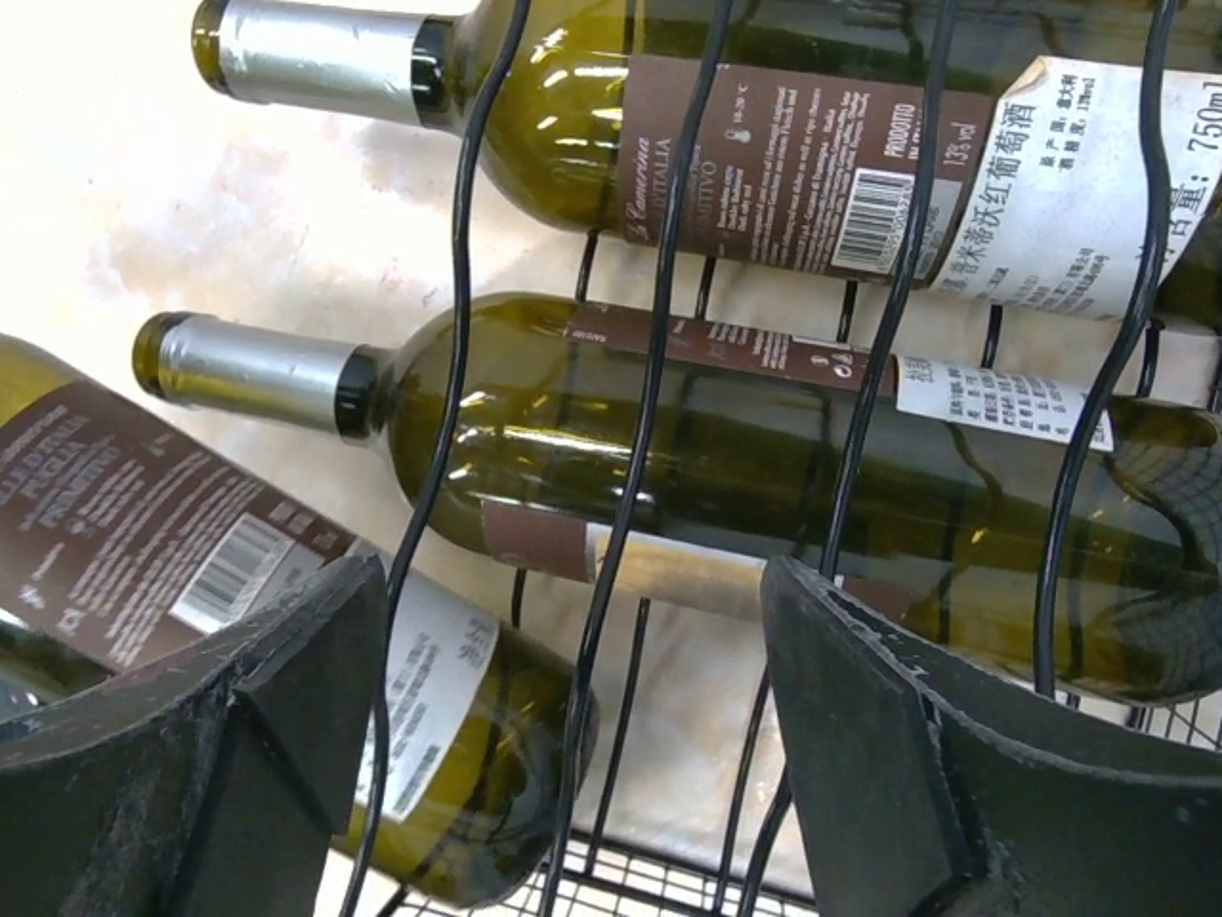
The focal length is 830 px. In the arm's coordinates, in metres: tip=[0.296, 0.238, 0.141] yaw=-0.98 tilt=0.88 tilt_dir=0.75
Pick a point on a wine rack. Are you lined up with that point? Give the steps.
Wine rack: at (608, 877)
Where the gripper would land if lowered straight down: (605, 552)
Gap right in the image: about -0.013 m
Gap up in the image: about -0.120 m
Image right, in the arm's axes = (cos(yaw), sin(yaw)) = (cos(-0.98), sin(-0.98)) = (0.557, -0.830)
Image up, in the arm's axes = (-sin(yaw), cos(yaw)) = (0.830, 0.557)
Move = gap right * image right + gap up * image up = -0.013 * (0.557, -0.830) + (-0.120) * (0.830, 0.557) = (-0.107, -0.056) m
New position = tip + move = (0.296, 0.238) + (-0.107, -0.056) = (0.189, 0.182) m
Distance to move = sqrt((-0.107)^2 + (-0.056)^2) = 0.121 m
Lined up (within 0.02 m)? 0.121 >= 0.02, so no
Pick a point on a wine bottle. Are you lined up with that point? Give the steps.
Wine bottle: at (6, 507)
Where the gripper would land if lowered straight down: (605, 552)
Gap right in the image: about -0.129 m
Gap up in the image: about 0.011 m
Image right, in the arm's axes = (cos(yaw), sin(yaw)) = (cos(-0.98), sin(-0.98)) = (0.557, -0.830)
Image up, in the arm's axes = (-sin(yaw), cos(yaw)) = (0.830, 0.557)
Move = gap right * image right + gap up * image up = -0.129 * (0.557, -0.830) + 0.011 * (0.830, 0.557) = (-0.063, 0.113) m
New position = tip + move = (0.296, 0.238) + (-0.063, 0.113) = (0.233, 0.351) m
Distance to move = sqrt((-0.063)^2 + 0.113^2) = 0.129 m
Lined up (within 0.02 m)? 0.129 >= 0.02, so no
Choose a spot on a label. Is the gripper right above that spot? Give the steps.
Label: at (1045, 253)
Where the gripper would land if lowered straight down: (605, 552)
Gap right in the image: about 0.095 m
Gap up in the image: about 0.066 m
Image right, in the arm's axes = (cos(yaw), sin(yaw)) = (cos(-0.98), sin(-0.98)) = (0.557, -0.830)
Image up, in the arm's axes = (-sin(yaw), cos(yaw)) = (0.830, 0.557)
Move = gap right * image right + gap up * image up = 0.095 * (0.557, -0.830) + 0.066 * (0.830, 0.557) = (0.108, -0.042) m
New position = tip + move = (0.296, 0.238) + (0.108, -0.042) = (0.404, 0.196) m
Distance to move = sqrt(0.108^2 + (-0.042)^2) = 0.116 m
Lined up (within 0.02 m)? 0.116 >= 0.02, so no
